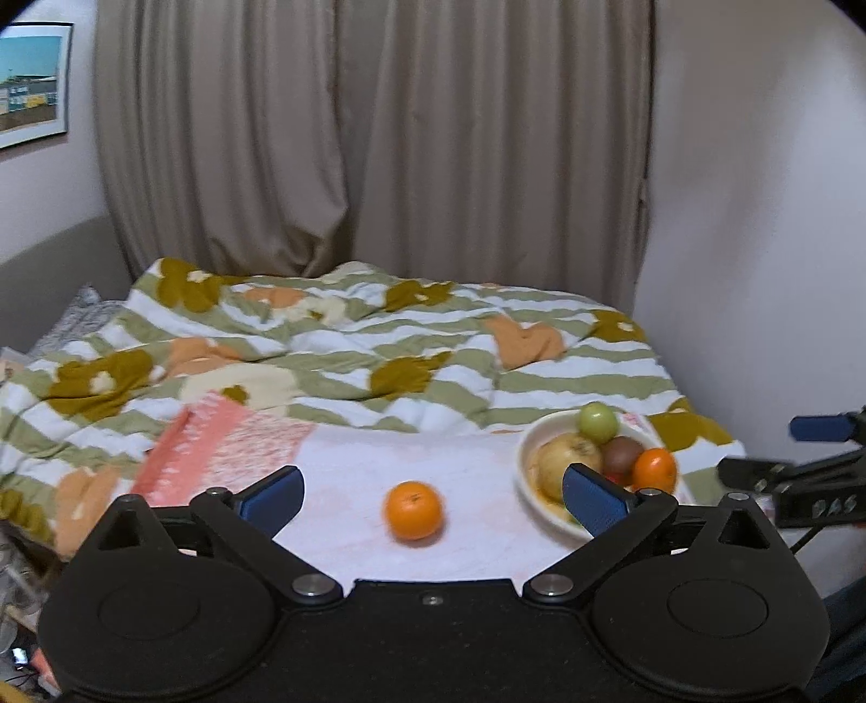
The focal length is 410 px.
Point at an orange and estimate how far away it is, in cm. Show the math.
Pixel: (413, 506)
Edges: (408, 481), (417, 539)
Size in pixels = sqrt((417 - 408)^2 + (539 - 481)^2) = 59 px
Actual size ≈ 5.6 cm
Distance from the camera = focal length * actual size / size in pixels = 410 * 5.6 / 59 = 38.9 cm
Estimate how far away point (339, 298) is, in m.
1.214
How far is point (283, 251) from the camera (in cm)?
138.6
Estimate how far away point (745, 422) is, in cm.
78.9
